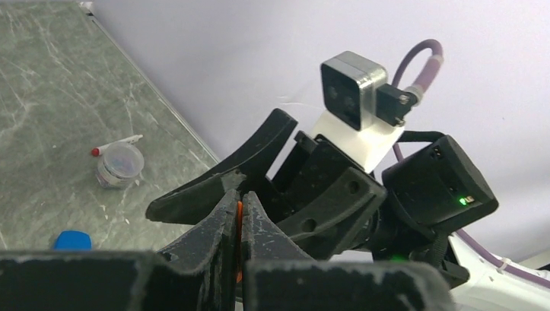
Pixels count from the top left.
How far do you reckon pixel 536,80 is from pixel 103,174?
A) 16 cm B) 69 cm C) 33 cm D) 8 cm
B) 69 cm
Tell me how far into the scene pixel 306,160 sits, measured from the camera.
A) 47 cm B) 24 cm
B) 24 cm
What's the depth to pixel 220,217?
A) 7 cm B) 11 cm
B) 11 cm
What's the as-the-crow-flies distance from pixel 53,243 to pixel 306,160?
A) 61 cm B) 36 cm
B) 36 cm
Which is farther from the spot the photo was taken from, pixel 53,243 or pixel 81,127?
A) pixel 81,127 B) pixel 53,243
A) pixel 81,127
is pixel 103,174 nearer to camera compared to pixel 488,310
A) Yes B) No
B) No
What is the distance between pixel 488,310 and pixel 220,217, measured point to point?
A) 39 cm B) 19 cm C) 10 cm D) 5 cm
A) 39 cm
